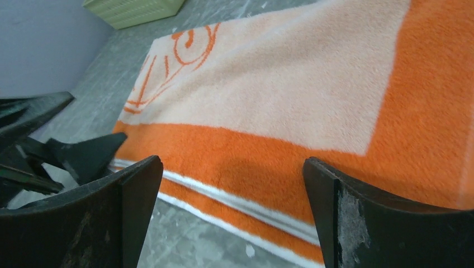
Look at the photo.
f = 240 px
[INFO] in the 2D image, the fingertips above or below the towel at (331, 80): below
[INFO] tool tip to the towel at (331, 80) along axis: 2 in
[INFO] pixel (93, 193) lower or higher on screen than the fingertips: lower
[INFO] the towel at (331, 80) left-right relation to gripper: right
